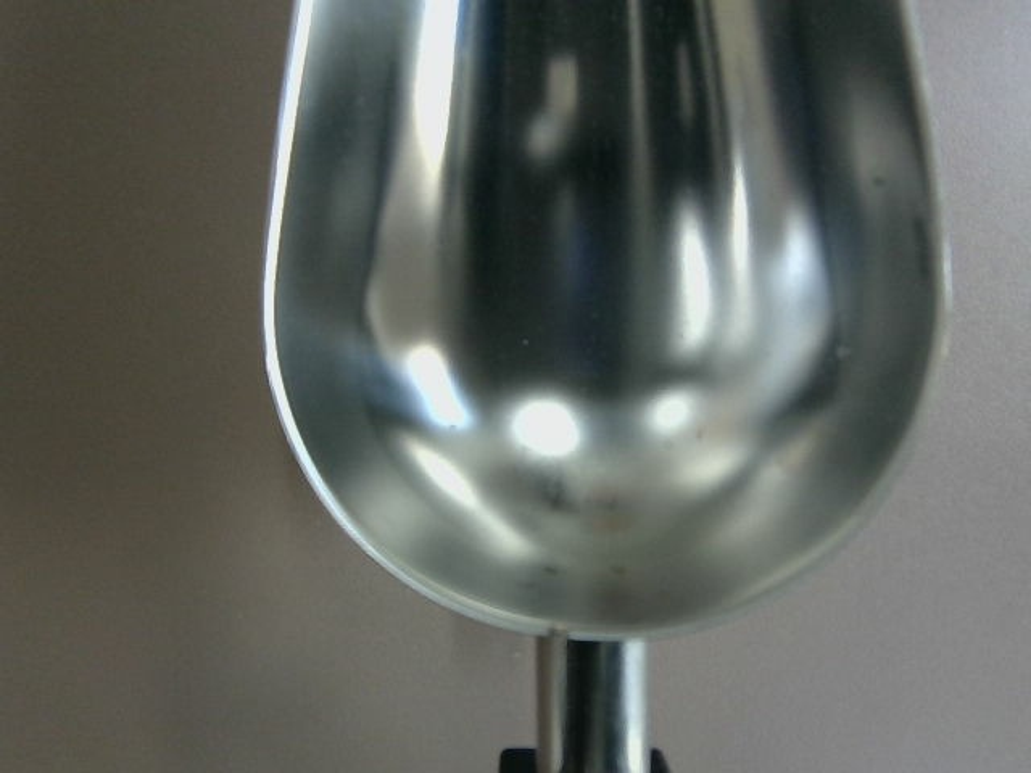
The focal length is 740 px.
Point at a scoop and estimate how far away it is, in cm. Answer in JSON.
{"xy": [606, 282], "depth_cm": 13.8}
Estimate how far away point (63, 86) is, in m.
0.15
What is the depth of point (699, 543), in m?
0.13
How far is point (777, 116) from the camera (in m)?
0.14
